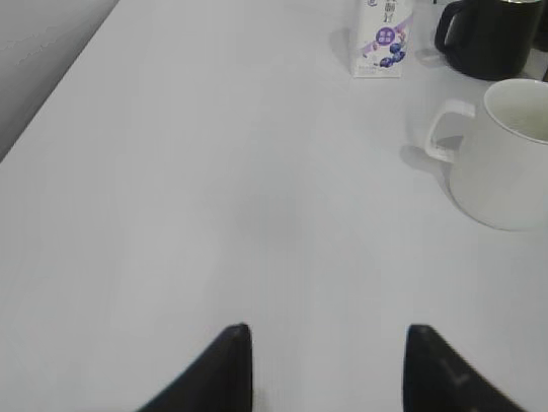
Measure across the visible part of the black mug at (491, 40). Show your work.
True span ≈ 10.1 cm
Opposite edges: (435, 40), (532, 40)
Apparent span = 532 - 435 = 97 px
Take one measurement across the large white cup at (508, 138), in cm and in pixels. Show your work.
True span ≈ 11.5 cm
Opposite edges: (471, 215), (537, 81)
Apparent span = √((537 - 471)² + (215 - 81)²) = 149 px
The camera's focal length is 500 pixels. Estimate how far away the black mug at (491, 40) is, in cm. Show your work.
Distance = focal length × true span / apparent span = 500 × 10.1 / 97 = 52.1 cm
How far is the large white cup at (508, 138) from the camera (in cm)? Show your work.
Distance = focal length × true span / apparent span = 500 × 11.5 / 149 = 38.6 cm
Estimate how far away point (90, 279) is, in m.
0.34
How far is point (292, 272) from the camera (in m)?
0.35
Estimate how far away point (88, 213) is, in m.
0.38
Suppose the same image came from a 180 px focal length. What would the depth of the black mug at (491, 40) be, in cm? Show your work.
Distance = focal length × true span / apparent span = 180 × 10.1 / 97 = 18.7 cm
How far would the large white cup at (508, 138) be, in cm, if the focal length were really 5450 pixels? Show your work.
Distance = focal length × true span / apparent span = 5450 × 11.5 / 149 = 420.6 cm
